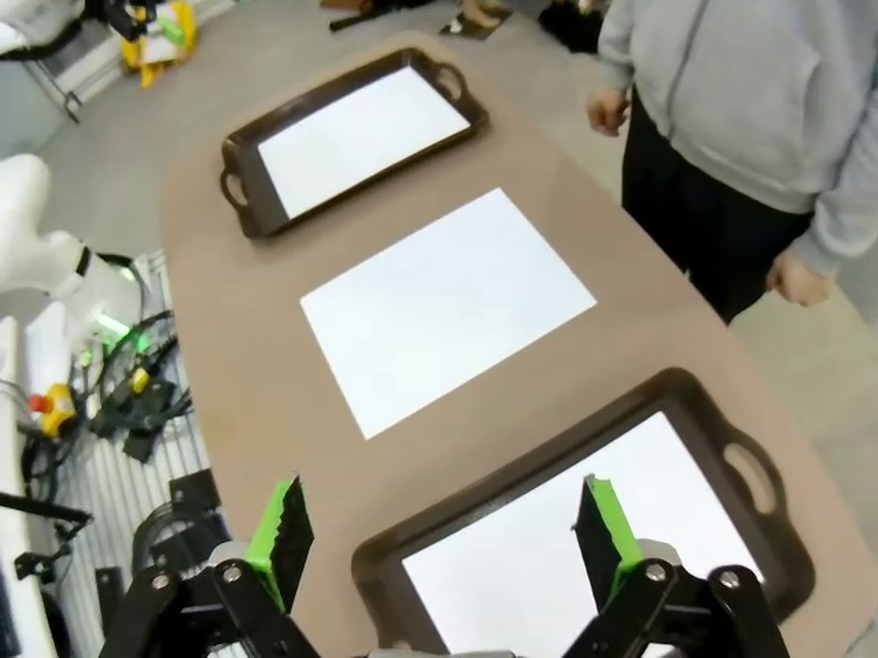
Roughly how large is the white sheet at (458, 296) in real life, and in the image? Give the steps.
Actual size ≈ 25.9 cm
Opposite edges: (332, 370), (547, 244)
Size in the image = √((547 - 332)² + (370 - 244)²) = 249 px
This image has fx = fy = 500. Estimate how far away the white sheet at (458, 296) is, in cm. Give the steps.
Depth = focal length · actual size / size in the image = 500 · 25.9 / 249 = 52.0 cm
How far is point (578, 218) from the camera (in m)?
0.51
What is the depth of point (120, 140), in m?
2.36
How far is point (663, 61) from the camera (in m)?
0.46
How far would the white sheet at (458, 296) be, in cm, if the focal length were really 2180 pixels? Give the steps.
Depth = focal length · actual size / size in the image = 2180 · 25.9 / 249 = 226.8 cm
